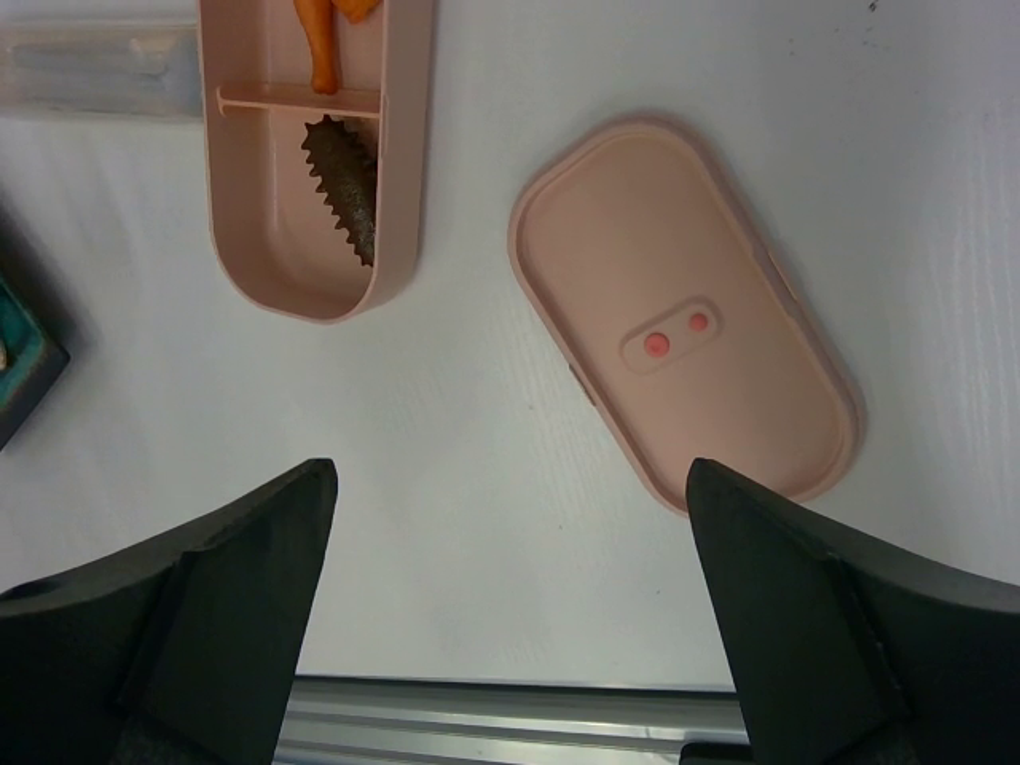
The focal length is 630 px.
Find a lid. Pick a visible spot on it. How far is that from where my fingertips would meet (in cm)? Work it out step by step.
Where the fingertips would meet: at (508, 470), depth ≈ 14.9 cm
Lid: at (671, 311), depth ≈ 27.7 cm
Forward = object depth - fingertip depth = 27.7 - 14.9 = 12.8 cm
Right of the fingertips ≈ 7.1 cm
Down from the fingertips ≈ -5.4 cm
Total distance = √(forward² + right² + down²) = √(12.8² + 7.1² + (-5.4)²) = 15.6 cm
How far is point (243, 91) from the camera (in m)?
0.304
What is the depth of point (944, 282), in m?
0.236
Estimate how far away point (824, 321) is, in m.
0.256
